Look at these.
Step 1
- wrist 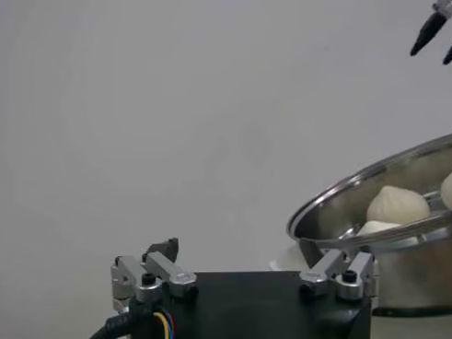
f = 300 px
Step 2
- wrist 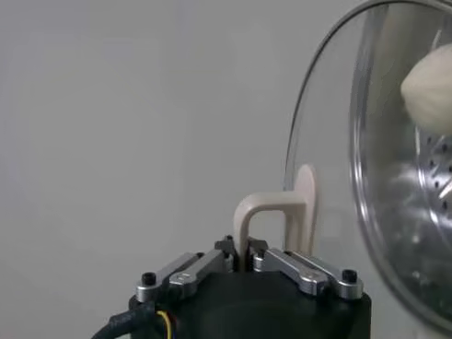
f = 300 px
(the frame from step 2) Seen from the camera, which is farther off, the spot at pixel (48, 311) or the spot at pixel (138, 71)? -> The spot at pixel (48, 311) is the farther one.
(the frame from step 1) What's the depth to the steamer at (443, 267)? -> Close to 0.215 m.
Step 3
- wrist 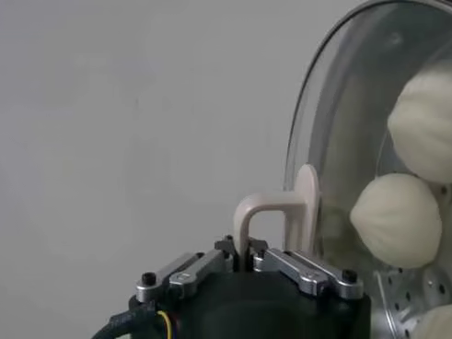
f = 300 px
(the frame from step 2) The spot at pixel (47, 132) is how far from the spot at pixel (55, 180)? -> Roughly 0.091 m.
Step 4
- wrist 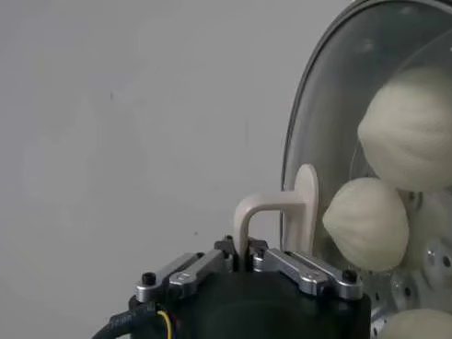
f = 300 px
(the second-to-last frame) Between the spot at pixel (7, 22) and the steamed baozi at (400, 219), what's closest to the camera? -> Closer: the steamed baozi at (400, 219)
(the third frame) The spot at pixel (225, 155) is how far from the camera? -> Roughly 0.506 m.
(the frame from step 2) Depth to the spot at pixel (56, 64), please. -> 0.533 m or so.
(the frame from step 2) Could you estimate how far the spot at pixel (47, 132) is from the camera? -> It's roughly 0.557 m from the lens.
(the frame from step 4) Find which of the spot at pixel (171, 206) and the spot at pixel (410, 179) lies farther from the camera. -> The spot at pixel (171, 206) is the more distant one.
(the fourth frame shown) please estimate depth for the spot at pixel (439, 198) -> I'd estimate 0.202 m.
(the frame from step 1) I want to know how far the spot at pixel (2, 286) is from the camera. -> Looks like 0.654 m.
